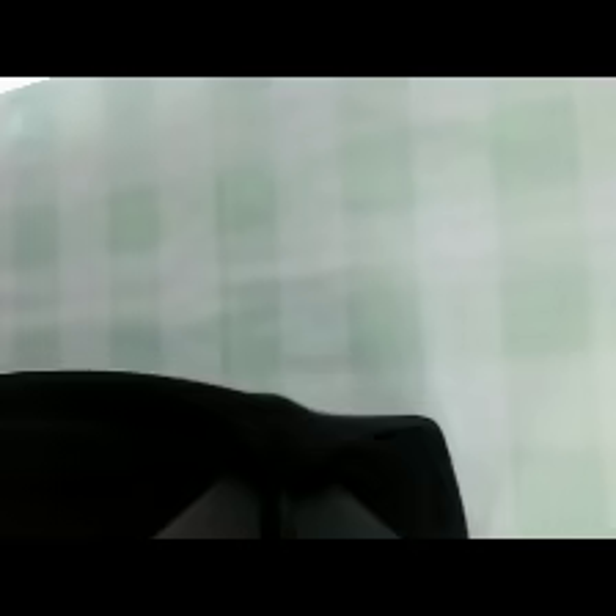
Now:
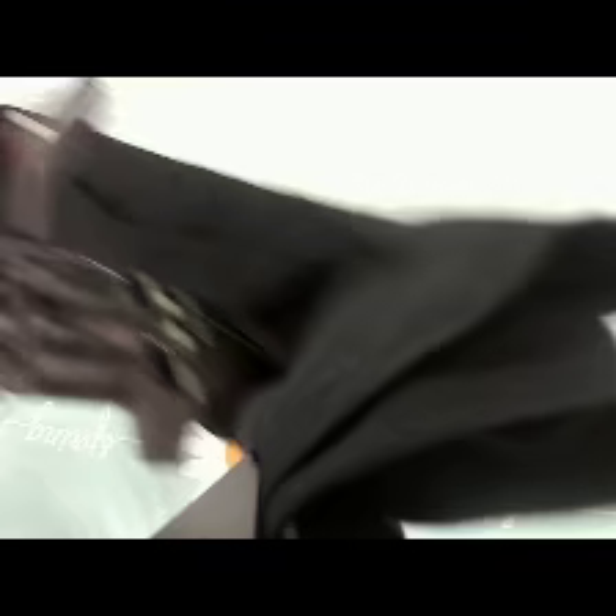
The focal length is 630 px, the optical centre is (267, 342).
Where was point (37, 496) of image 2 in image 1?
out of view
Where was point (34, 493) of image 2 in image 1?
out of view
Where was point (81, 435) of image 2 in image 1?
out of view
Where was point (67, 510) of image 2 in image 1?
out of view
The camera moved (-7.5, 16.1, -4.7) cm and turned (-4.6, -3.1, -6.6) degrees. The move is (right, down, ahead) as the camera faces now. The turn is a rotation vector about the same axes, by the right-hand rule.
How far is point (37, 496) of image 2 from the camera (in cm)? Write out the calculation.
Same point in image 1: out of view, so can't triangulate
Estimated depth ≈ 54.5 cm
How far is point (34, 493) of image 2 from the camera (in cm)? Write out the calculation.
Same point in image 1: out of view, so can't triangulate
Estimated depth ≈ 54.6 cm
